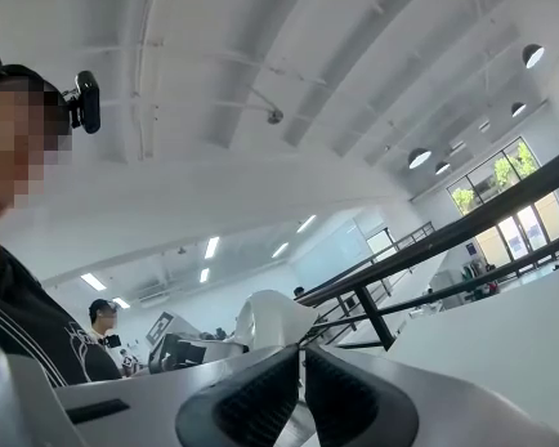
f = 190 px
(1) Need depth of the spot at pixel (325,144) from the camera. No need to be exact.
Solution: 15 feet
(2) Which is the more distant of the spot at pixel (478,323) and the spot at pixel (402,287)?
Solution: the spot at pixel (402,287)
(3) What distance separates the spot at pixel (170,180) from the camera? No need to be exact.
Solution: 9 feet
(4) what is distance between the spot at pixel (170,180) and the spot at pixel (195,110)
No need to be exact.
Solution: 4 feet
